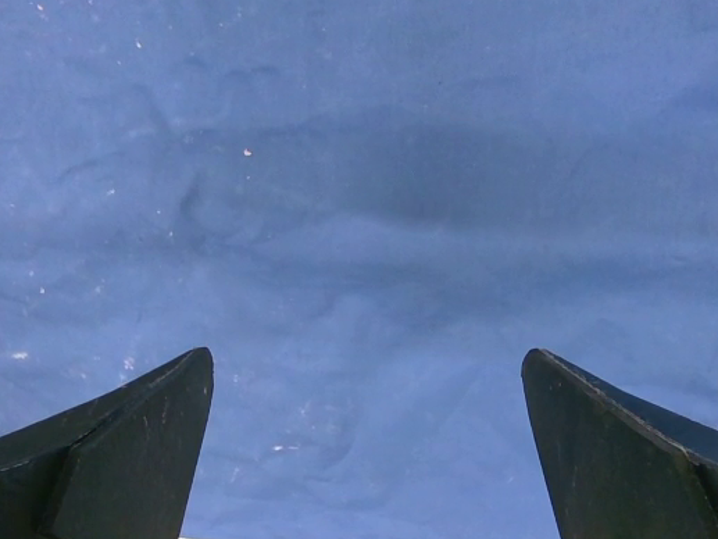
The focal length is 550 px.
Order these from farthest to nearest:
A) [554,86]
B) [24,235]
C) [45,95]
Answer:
[24,235] > [45,95] > [554,86]

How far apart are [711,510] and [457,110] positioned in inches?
6.09

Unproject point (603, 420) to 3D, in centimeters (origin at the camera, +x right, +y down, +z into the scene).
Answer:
(4.4, 2.7, 9.6)

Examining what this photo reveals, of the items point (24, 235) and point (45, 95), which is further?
point (24, 235)

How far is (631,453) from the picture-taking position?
0.086 meters

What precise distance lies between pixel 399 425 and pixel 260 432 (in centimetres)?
7.3

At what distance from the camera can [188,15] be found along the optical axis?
0.192 meters

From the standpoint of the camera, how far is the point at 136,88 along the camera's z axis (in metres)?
0.203

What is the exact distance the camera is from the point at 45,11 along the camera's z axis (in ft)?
0.646

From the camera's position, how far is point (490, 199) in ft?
0.670

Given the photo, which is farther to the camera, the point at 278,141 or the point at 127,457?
the point at 278,141

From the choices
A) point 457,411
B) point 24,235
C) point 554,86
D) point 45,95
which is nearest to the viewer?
point 554,86

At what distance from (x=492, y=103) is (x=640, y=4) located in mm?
54

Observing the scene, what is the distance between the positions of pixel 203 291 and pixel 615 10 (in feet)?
0.620

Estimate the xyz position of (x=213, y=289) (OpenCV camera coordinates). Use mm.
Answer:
(-64, 9, 241)

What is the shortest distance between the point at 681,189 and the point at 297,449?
0.214 metres

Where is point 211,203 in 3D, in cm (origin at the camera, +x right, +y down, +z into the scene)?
(-5.7, -2.5, 21.5)

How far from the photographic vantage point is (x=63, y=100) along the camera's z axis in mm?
207

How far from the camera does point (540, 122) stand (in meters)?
0.192

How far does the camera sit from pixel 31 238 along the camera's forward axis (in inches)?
9.19

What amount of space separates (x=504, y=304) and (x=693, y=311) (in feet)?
0.250

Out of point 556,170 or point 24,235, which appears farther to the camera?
point 24,235

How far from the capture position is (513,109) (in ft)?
0.627
